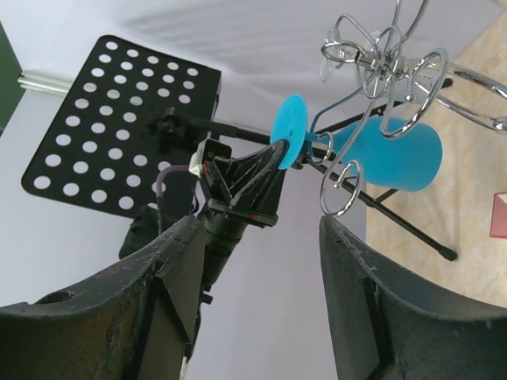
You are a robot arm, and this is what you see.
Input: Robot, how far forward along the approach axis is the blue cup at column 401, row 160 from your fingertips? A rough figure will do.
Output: 18 centimeters more.
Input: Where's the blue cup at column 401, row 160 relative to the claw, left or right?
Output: Easy: right.
